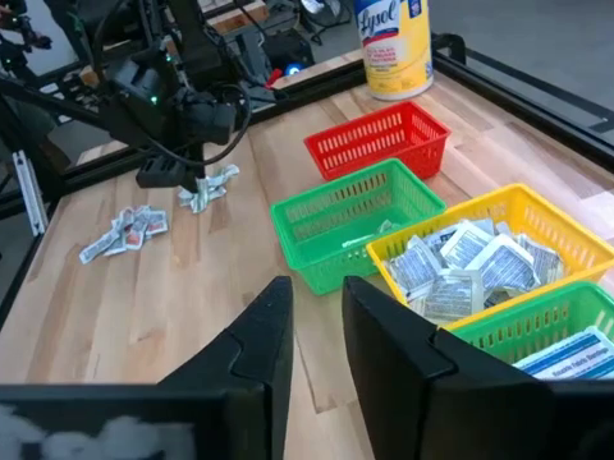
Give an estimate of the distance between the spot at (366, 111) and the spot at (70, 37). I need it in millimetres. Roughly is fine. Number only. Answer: 1567
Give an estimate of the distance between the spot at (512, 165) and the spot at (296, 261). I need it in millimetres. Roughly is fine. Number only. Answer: 286
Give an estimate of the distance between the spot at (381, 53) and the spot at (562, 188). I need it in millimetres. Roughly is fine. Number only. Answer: 338
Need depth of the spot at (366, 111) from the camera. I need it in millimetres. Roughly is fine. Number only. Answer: 688
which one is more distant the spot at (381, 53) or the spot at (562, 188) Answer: spot at (381, 53)
